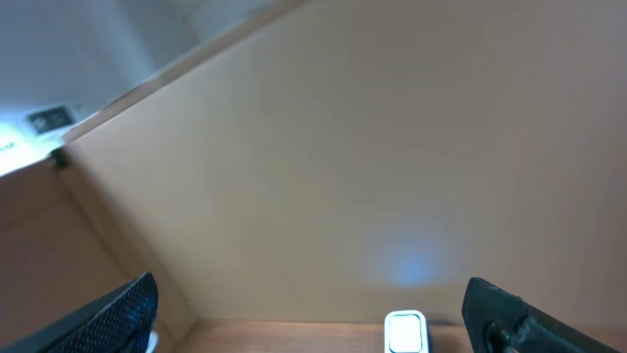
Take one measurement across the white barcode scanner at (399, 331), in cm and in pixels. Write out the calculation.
True span ≈ 9.1 cm
Edge pixels: (384, 331), (427, 331)
Span in the image = 427 - 384 = 43 px
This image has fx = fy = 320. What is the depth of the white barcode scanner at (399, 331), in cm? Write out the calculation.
Depth = focal length · true span / span in the image = 320 · 9.1 / 43 = 67.7 cm
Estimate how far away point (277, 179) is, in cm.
74.0
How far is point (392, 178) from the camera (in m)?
0.629
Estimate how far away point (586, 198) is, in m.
0.511
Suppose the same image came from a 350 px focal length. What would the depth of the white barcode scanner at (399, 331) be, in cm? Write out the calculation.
Depth = focal length · true span / span in the image = 350 · 9.1 / 43 = 74.1 cm
